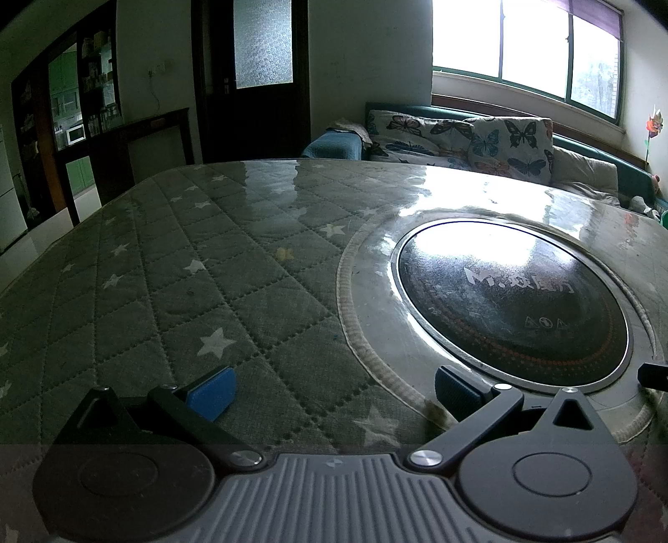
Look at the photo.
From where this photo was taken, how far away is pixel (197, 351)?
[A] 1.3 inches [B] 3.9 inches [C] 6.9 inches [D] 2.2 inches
[C]
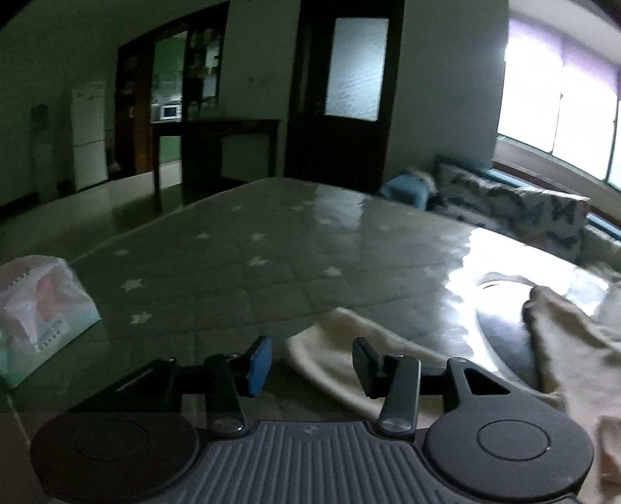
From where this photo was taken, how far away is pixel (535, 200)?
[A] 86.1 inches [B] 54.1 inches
[B]
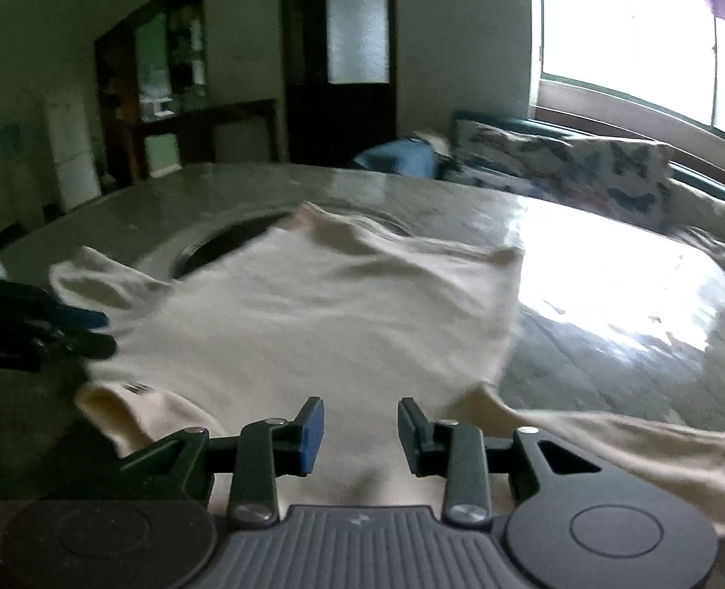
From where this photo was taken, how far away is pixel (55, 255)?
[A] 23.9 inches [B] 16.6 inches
[B]
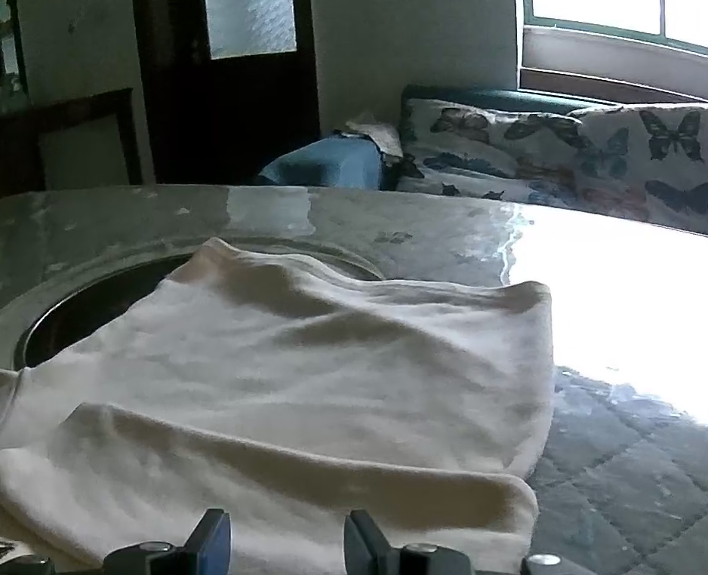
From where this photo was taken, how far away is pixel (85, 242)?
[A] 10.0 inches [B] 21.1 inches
[B]
